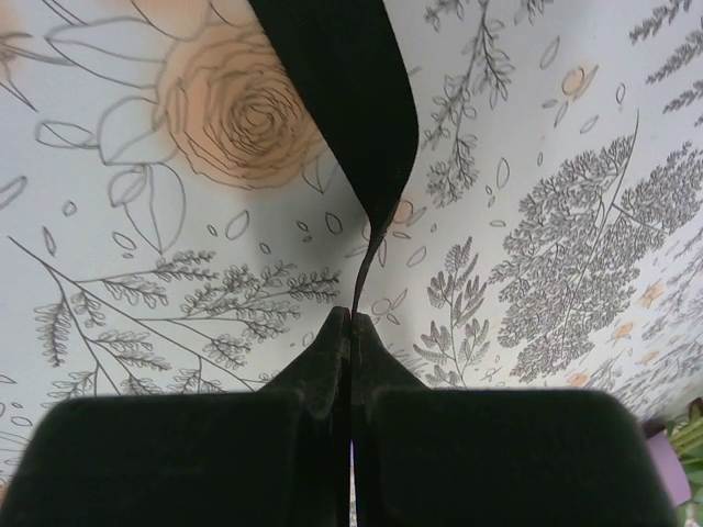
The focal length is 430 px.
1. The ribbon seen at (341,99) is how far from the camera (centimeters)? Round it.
10 cm
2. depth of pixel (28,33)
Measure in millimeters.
78 mm
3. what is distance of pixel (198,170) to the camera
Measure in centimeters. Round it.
10 cm
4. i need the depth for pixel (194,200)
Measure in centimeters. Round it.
11 cm
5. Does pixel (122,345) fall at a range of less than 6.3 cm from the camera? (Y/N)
N
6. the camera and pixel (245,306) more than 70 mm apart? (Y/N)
Y
